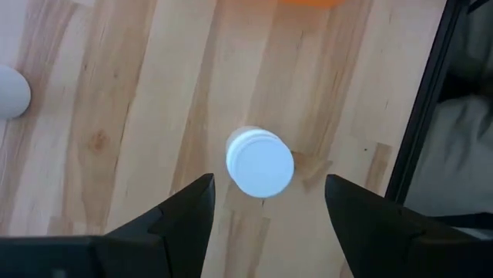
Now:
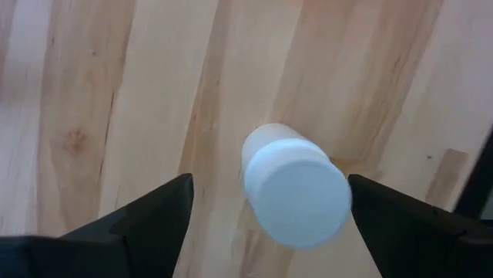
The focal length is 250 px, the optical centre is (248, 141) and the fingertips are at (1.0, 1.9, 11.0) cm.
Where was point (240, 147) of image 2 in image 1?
[224, 144]
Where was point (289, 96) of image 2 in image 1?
[260, 104]
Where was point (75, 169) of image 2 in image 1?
[95, 164]
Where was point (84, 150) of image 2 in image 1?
[103, 148]
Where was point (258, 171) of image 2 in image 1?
[233, 154]
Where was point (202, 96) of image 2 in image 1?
[195, 106]
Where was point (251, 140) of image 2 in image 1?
[232, 136]
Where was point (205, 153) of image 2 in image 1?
[197, 149]
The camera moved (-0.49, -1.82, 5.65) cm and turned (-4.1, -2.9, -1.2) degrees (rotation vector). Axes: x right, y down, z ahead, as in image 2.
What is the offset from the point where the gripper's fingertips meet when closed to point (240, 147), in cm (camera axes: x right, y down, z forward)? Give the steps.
Match in image 1: (224, 144)
Lens distortion: small
With the camera's turn undone = (224, 144) rotated by (4.1, 2.9, 1.2) degrees = (237, 126)
Parallax in y = 126 − 147 = -21 px
Pixels from centre = 126 − 141 = -15 px
Depth = (focal length × move down − pixels from centre × move ahead) ÷ parallax = (250 × (-1.82) − (-15) × 5.65) ÷ (-21) = (-455 − (-84.75)) ÷ (-21) = -370.25 ÷ (-21) = 17.6 cm
Right of the camera = (x − centre x) × depth ÷ focal length = (240 − 248) × 17.6 ÷ 250 = -0.6 cm
Down from the camera = (y − centre y) × depth ÷ focal length = (147 − 141) × 17.6 ÷ 250 = 0.4 cm
From the fingertips = (right, down, depth) − fingertips = (-0.6, 0.4, 17.6) − (1.0, 1.9, 11.0) = (-1.6, -1.5, 6.6) cm
Between the fingers? no
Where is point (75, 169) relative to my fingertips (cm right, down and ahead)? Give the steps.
Match in image 1: (95, 164)
Lens distortion: small
With the camera's turn undone = (95, 164) rotated by (4.1, 2.9, 1.2) degrees = (112, 143)
Parallax in x = 112 − 75 = 37 px
Pixels from centre = 112 − 248 = -136 px
Depth = (focal length × move right − pixels from centre × move ahead) ÷ parallax = (250 × (-0.49) − (-136) × 5.65) ÷ 37 = (-122.5 − (-768.4)) ÷ 37 = 645.9 ÷ 37 = 17.5 cm
Right of the camera ≈ -12.3 cm
Down from the camera ≈ 2.0 cm
From the fingertips = (right, down, depth) − fingertips = (-12.3, 2.0, 17.5) − (1.0, 1.9, 11.0) = (-13.3, 0.1, 6.5) cm
Between the fingers? no
